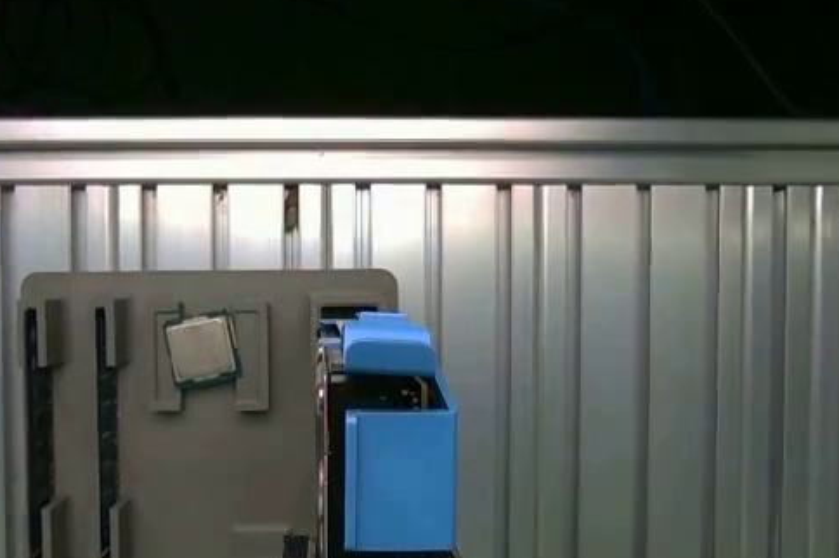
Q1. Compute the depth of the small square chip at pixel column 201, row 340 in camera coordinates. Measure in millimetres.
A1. About 365 millimetres

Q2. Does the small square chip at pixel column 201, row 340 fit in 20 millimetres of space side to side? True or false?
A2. False

